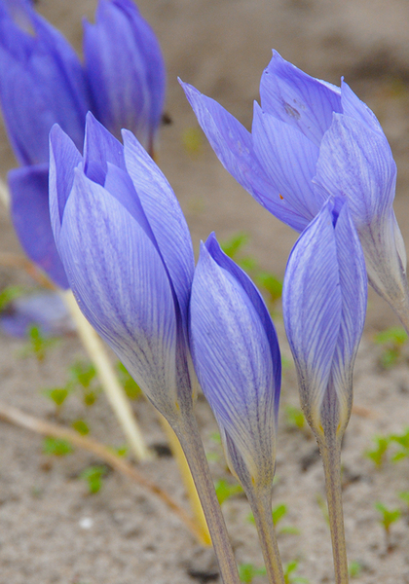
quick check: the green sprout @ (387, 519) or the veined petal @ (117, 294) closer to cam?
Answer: the veined petal
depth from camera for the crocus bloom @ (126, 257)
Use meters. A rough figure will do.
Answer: about 0.16 m
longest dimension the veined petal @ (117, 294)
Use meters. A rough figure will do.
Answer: about 0.04 m
